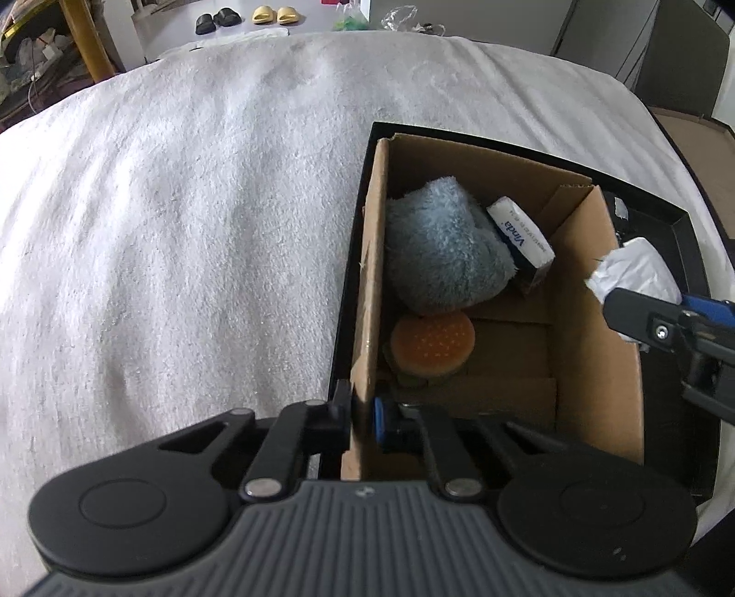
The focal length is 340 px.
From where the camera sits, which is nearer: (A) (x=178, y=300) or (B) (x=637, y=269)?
(B) (x=637, y=269)

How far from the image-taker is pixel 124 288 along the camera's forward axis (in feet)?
0.785

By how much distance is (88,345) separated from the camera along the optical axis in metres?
0.216

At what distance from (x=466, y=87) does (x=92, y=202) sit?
48.0 cm

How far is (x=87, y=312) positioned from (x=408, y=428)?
0.296 m

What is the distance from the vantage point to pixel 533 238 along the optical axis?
0.587 feet

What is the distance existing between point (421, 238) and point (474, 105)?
30.1cm

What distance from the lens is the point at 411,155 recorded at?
18.2 cm

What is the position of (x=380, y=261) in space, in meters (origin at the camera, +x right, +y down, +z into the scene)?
(0.007, -0.018, 0.141)

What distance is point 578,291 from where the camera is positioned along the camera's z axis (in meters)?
0.197

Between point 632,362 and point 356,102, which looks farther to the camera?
point 356,102

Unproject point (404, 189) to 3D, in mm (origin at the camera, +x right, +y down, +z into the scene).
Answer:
(25, -71, 204)

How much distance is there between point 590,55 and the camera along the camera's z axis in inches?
35.27

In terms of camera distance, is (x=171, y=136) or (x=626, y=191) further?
(x=171, y=136)

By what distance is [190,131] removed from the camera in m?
0.319

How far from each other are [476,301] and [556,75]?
1.653 feet

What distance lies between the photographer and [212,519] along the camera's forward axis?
1.84 inches
